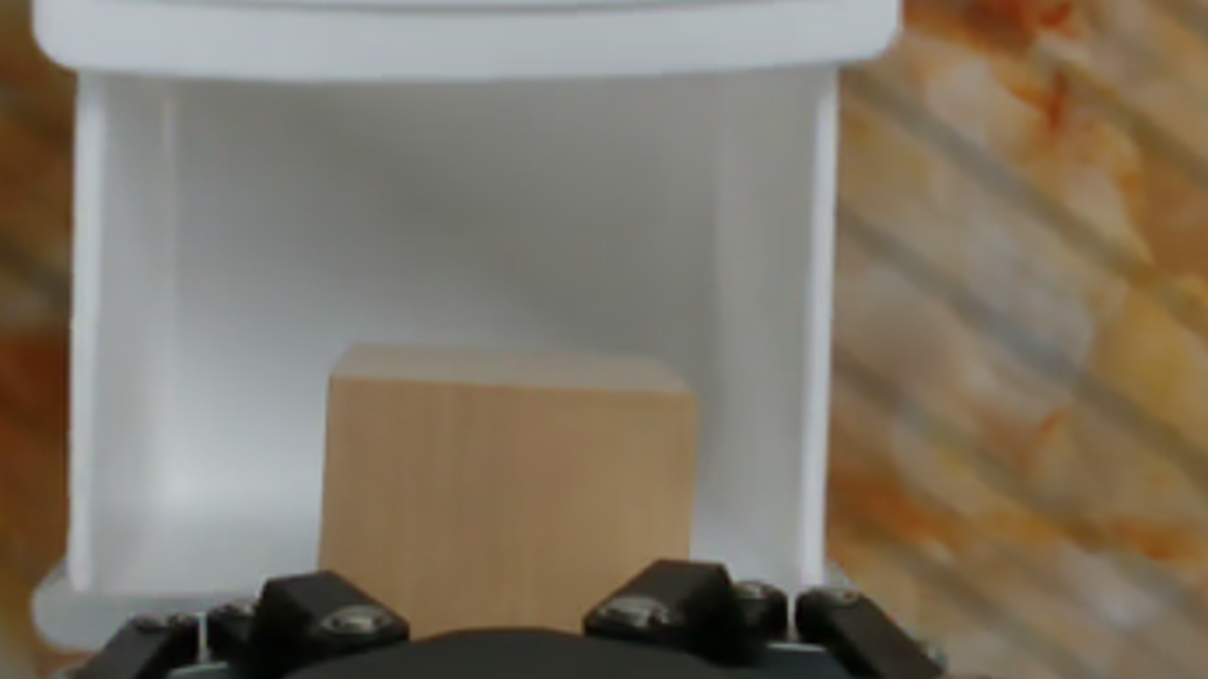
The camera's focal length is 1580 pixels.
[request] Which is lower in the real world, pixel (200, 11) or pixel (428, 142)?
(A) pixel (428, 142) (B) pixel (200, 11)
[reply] A
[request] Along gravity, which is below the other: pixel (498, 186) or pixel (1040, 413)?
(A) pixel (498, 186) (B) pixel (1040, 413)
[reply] B
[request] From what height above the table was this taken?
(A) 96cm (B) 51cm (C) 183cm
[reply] B
